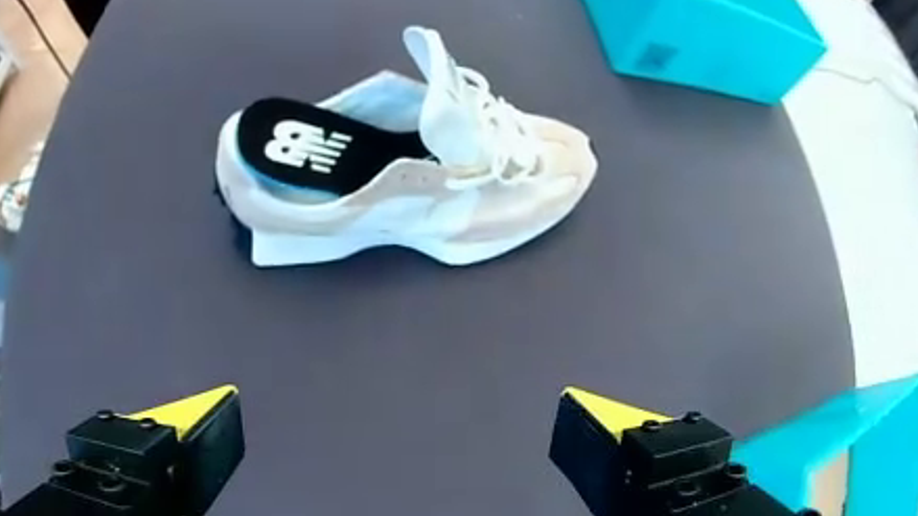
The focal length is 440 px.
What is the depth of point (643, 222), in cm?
36.6
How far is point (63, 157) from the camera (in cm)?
36.6
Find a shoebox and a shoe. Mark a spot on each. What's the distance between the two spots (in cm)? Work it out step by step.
Shoebox: pixel (676, 5), depth ≈ 32.3 cm
Shoe: pixel (406, 166), depth ≈ 24.9 cm
Difference across the image ≈ 32.2 cm
Depth difference = 32.3 - 24.9 = 7.4 cm
Distance = √(difference across the image² + depth difference²) = √(32.2² + 7.4²) = 33.0 cm
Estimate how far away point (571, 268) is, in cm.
34.7
